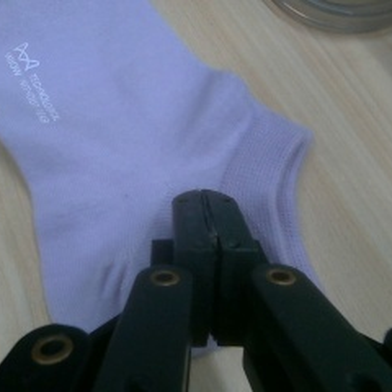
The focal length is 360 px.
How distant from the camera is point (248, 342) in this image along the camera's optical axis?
7.3 centimetres

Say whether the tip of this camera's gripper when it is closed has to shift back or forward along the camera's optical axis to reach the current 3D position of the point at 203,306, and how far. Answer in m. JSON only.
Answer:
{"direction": "back", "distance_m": 0.037}

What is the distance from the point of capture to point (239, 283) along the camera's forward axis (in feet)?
0.25

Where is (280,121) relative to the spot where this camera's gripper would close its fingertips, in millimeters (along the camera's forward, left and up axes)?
(18, -30, 35)

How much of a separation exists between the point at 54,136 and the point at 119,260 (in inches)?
1.65

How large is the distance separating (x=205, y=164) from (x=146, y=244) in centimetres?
2.9

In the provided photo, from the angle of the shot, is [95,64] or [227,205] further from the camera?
[95,64]

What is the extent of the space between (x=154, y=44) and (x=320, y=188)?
80 millimetres

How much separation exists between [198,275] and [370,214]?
0.264ft

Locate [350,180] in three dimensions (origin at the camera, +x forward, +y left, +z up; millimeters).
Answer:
(133, -56, 6)

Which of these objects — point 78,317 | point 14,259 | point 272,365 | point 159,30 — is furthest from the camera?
point 159,30

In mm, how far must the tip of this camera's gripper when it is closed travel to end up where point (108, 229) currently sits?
30

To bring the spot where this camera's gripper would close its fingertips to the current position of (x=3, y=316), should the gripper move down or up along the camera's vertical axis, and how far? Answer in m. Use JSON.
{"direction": "down", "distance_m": 0.027}

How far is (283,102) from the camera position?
0.14 m

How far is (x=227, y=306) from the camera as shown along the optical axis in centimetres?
7.6

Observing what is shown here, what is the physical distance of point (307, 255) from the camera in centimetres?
12.0

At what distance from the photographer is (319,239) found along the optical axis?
123mm

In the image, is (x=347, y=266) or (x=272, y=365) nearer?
(x=272, y=365)

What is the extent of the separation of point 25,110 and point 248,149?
70 millimetres

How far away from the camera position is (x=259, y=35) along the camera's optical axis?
15.6 centimetres

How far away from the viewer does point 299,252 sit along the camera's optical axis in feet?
0.36

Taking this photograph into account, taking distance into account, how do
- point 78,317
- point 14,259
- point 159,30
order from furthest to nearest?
point 159,30 → point 14,259 → point 78,317

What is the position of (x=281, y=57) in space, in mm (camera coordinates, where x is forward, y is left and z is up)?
(153, -36, 58)

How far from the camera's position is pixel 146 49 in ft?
0.42

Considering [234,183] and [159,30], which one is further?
[159,30]

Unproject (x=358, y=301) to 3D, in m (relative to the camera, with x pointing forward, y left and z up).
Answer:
(0.116, -0.051, -0.033)

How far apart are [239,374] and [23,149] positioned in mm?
88
